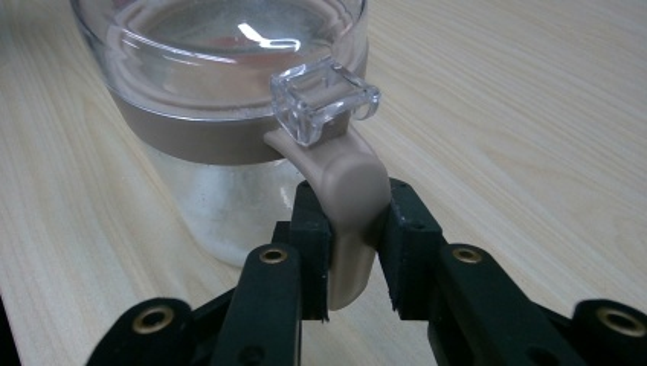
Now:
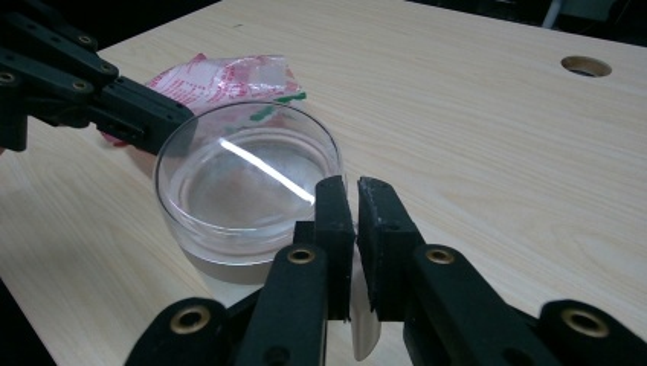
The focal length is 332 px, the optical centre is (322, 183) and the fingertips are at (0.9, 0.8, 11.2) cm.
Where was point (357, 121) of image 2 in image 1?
[400, 47]
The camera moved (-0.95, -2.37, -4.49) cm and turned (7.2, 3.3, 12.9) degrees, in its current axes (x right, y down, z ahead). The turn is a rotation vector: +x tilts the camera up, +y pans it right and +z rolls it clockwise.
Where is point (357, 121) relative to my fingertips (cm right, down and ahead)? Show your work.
Match in image 1: (400, 47)
Lens distortion: small
Without the rotation = (400, 47) rotated by (-7.2, -3.3, -12.9) degrees = (351, 83)
Shift in y = 83 - 121 = -38 px
Pixels from centre = 83 - 183 = -100 px
Depth = (focal length * move down - pixels from centre * move ahead) / shift = (332 * (-2.37) - (-100) * (-4.49)) / (-38) = (-786.84 - 449) / (-38) = -1235.84 / (-38) = 32.5 cm
Right of the camera = (x - centre x) * depth / focal length = (357 - 322) * 32.5 / 332 = 3.4 cm
Down from the camera = (y - centre y) * depth / focal length = (121 - 183) * 32.5 / 332 = -6.1 cm
Offset = (right, down, depth) - fingertips = (3.4, -6.1, 32.5) - (0.9, 0.8, 11.2) = (2.5, -6.9, 21.3) cm
Between the fingers? no
